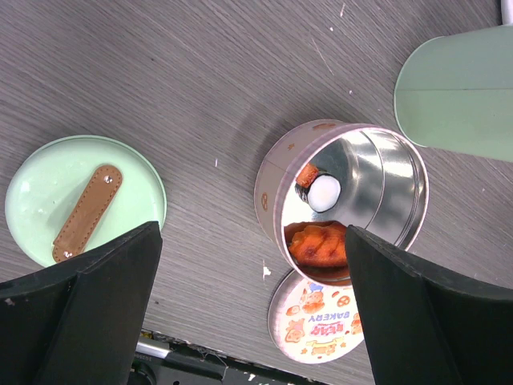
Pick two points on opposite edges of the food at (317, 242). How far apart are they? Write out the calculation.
Real span: about 3.7 cm
Endpoints: (317, 225), (318, 266)
Span in the image = sqrt((318 - 317)^2 + (266 - 225)^2) = 41 px
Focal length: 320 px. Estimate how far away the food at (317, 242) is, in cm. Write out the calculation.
Distance = focal length * real span / span in the image = 320 * 3.7 / 41 = 28.9 cm
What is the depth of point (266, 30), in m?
0.249
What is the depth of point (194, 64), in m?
0.240
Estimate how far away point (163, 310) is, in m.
0.291
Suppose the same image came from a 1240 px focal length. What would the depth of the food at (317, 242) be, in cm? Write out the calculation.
Distance = focal length * real span / span in the image = 1240 * 3.7 / 41 = 111.9 cm
